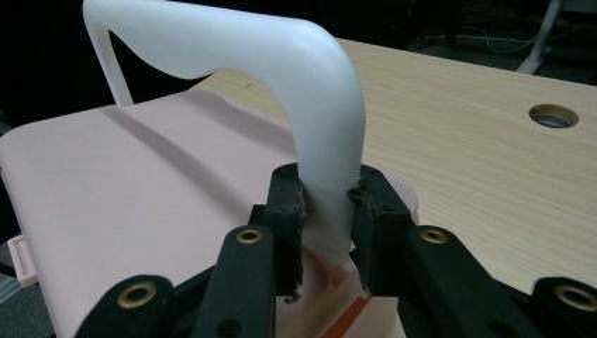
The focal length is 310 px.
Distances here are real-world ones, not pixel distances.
Distance between the spot at (92,207) and the spot at (428,320) please
Reply in plain English.
Answer: roughly 14.4 cm
So which is further, the spot at (548,165) or the spot at (551,54)? Reply in plain English.
Answer: The spot at (551,54) is farther.
20 cm: is the spot at (92,207) farther than that from the camera? Write 1 for yes and 0 for no.
Answer: 0
Which one is closer to the lens, the spot at (390,42) or the spot at (387,62), in this image? Reply in plain English.
Answer: The spot at (387,62), it seems.
Estimate how far from the lens the spot at (524,52) is. Reply in plain English.
Answer: Roughly 153.1 cm from the viewpoint.
I'd like the distance from the camera to the spot at (428,320). Reply in plain English.
Answer: It's 6.3 cm away.
Estimate how far the spot at (551,54) lies from the spot at (390,42) in the physical scene. Reply in plain English.
Answer: Just about 76.5 cm.
So how far is the spot at (548,165) from the spot at (524,52)? Reply in plain English.
Answer: roughly 159.3 cm
